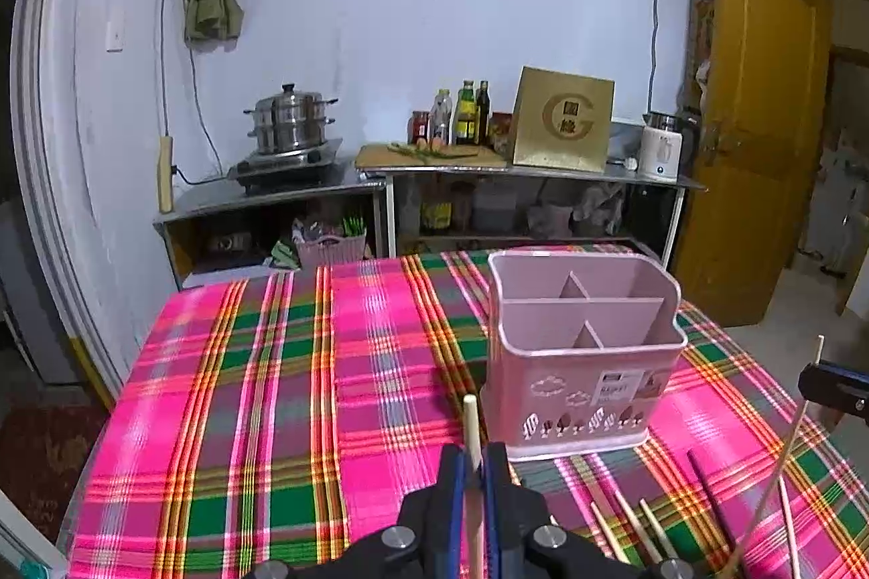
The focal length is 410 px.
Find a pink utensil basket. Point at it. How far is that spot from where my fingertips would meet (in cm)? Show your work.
Where the fingertips would meet: pixel (469, 456), depth ≈ 13.1 cm
Pink utensil basket: pixel (567, 355), depth ≈ 27.0 cm
Forward = object depth - fingertip depth = 27.0 - 13.1 = 13.9 cm
Right of the fingertips ≈ 6.5 cm
Down from the fingertips ≈ -3.0 cm
Distance = sqrt(forward^2 + right^2 + down^2) = sqrt(13.9^2 + 6.5^2 + (-3.0)^2) = 15.6 cm
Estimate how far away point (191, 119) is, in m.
1.026
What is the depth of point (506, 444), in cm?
32.6
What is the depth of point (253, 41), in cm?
104.5
